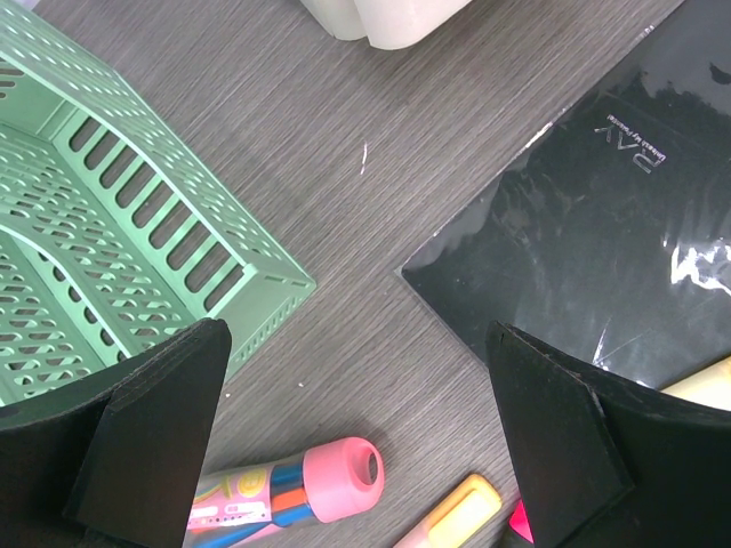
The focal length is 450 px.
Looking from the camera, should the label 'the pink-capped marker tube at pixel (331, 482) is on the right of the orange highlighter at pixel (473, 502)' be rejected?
yes
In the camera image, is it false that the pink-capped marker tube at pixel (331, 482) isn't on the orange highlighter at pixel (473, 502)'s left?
yes
